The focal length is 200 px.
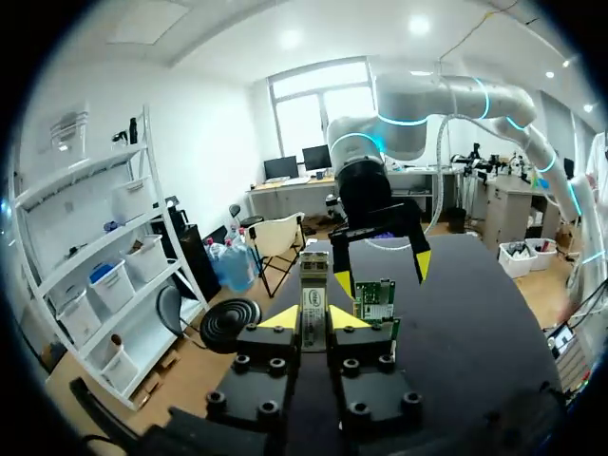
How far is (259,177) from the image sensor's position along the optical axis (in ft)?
10.534

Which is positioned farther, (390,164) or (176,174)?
(390,164)

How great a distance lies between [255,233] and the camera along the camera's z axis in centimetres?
144.7

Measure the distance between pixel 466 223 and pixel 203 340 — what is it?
2.943 metres

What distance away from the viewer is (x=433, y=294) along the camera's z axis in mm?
413

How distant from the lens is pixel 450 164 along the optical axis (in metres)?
2.110

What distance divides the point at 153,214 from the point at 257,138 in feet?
8.423

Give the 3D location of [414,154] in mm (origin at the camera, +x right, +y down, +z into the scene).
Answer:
(198, -152, 333)

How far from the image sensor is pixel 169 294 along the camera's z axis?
654 millimetres

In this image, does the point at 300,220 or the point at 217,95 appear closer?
the point at 300,220

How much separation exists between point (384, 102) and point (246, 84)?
11.536 feet

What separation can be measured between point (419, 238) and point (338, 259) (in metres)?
0.109

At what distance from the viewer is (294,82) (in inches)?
102.65

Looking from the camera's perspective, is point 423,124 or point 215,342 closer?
point 423,124

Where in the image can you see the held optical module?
[314,279]

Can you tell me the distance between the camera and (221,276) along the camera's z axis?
1821mm

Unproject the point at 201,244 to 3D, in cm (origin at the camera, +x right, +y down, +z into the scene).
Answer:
(-104.6, 11.5, 167.4)

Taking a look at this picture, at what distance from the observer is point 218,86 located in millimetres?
2054
